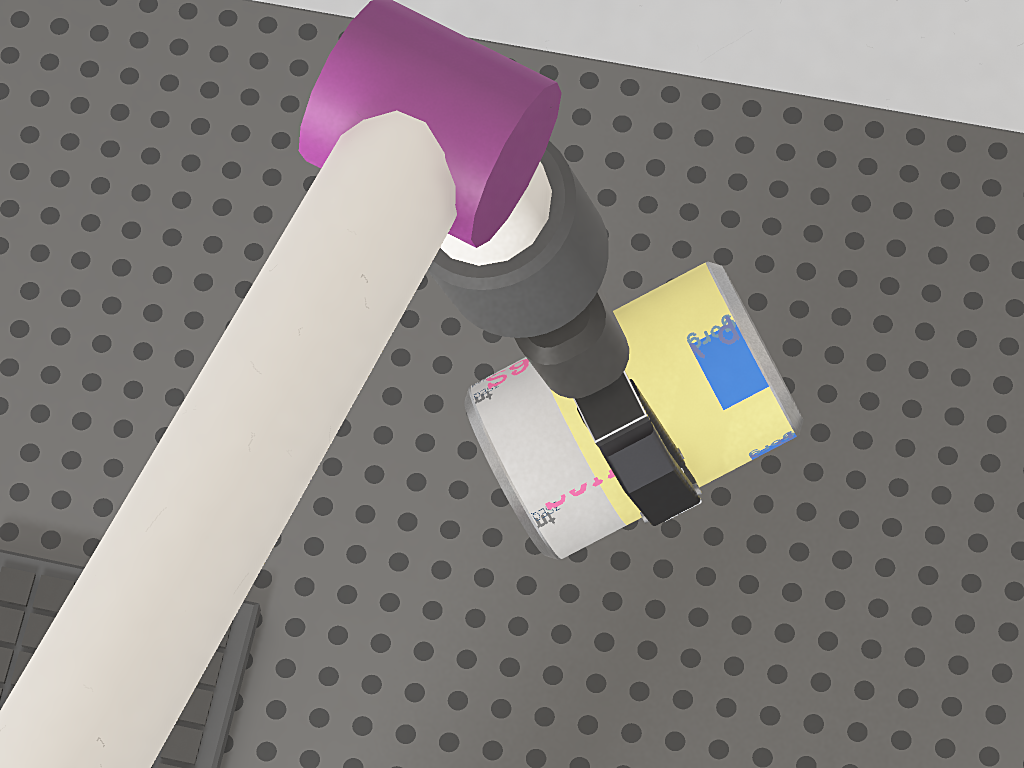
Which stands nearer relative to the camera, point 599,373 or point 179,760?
point 599,373

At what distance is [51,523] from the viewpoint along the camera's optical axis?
5.671 ft

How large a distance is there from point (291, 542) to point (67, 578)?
0.348 ft

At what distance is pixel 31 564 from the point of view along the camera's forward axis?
1706 millimetres

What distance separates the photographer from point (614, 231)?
178.3 centimetres

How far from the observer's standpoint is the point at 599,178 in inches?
70.62

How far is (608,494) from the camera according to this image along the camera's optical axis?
4.452ft

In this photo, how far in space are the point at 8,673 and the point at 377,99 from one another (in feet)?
2.179

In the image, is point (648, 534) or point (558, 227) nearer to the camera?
point (558, 227)

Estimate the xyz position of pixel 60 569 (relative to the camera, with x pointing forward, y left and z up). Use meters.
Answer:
(1.705, 0.210, -0.086)

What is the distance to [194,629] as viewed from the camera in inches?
38.78

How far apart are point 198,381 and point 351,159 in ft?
0.289

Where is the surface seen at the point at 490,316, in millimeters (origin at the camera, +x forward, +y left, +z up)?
(1198, 7, 22)

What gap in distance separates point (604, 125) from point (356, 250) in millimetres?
760

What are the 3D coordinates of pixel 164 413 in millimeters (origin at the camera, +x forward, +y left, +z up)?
(1749, 166, -14)

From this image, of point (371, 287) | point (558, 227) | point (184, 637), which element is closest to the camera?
point (184, 637)

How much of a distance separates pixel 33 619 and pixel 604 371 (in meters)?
0.530

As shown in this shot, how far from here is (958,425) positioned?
1743mm

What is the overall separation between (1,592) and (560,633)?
26.0cm

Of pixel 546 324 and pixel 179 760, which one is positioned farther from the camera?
pixel 179 760

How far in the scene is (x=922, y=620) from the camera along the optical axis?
5.598 feet

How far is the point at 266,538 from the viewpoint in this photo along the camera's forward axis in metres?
1.012

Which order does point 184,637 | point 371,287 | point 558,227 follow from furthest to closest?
point 558,227 > point 371,287 > point 184,637
